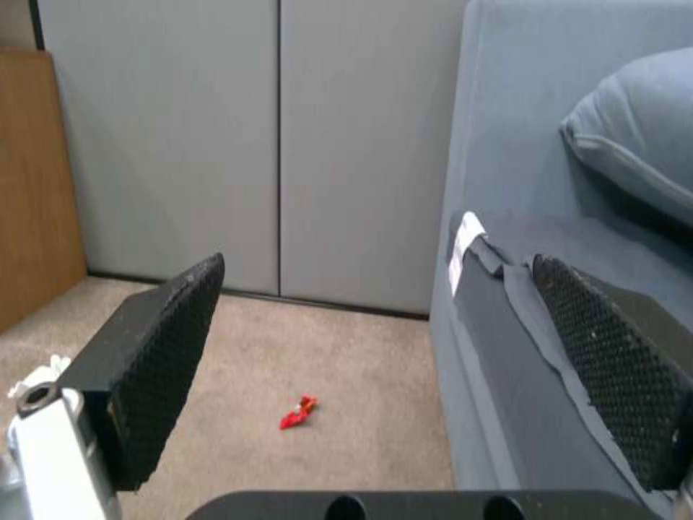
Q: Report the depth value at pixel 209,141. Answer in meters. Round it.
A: ~0.86 meters.
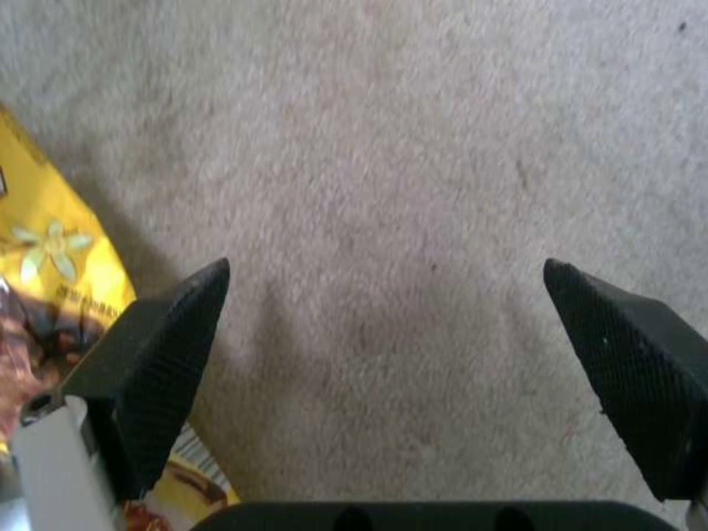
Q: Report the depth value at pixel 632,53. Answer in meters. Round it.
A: ~0.19 meters.
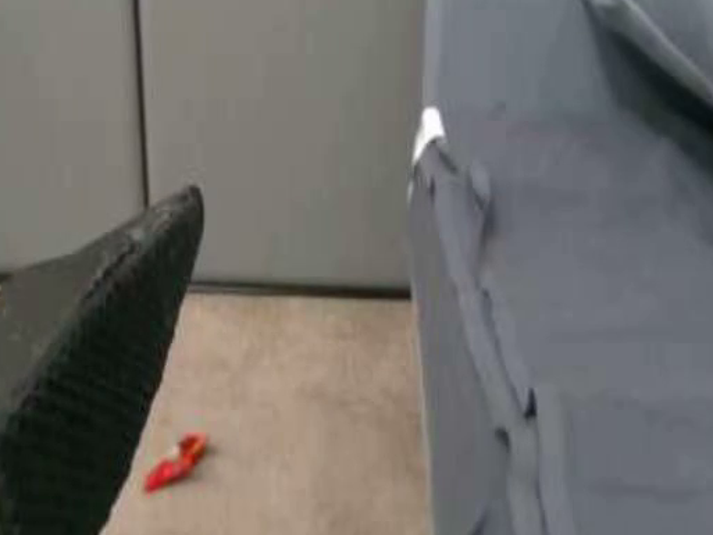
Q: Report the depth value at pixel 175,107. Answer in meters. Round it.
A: ~1.00 meters.
